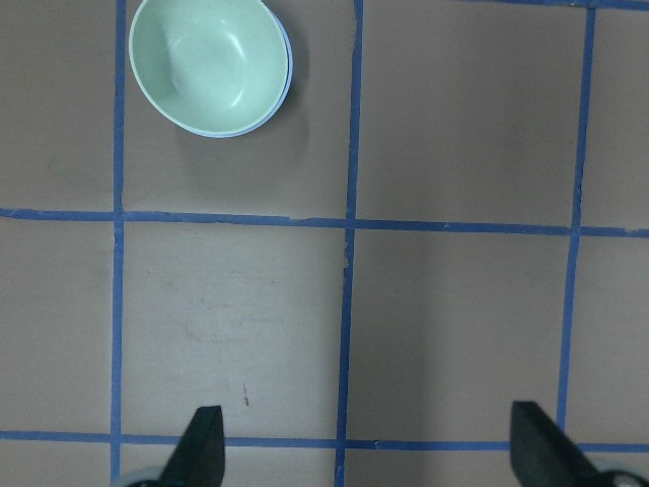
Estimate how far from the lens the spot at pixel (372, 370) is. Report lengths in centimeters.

50.8 cm

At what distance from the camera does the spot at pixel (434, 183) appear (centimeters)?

49.7 cm

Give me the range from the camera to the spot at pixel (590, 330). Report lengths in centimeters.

51.1 cm

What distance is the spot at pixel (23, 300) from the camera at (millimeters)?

489 mm

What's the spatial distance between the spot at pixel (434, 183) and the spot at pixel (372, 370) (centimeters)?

21.1 cm

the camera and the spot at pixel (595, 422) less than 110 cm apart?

yes

